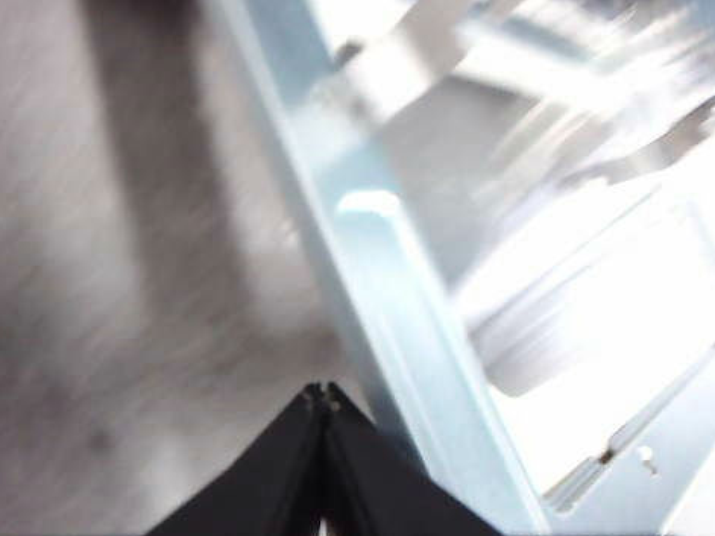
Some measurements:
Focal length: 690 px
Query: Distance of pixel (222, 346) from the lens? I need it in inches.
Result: 7.5 inches.
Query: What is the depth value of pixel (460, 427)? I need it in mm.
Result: Estimated at 138 millimeters.
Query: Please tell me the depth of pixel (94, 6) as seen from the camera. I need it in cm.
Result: It's about 18.3 centimeters away.
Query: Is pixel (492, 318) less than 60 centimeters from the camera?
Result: yes
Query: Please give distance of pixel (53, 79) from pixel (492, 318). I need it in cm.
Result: My estimate is 15.6 centimeters.
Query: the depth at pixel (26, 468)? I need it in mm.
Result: 139 millimeters from the camera.
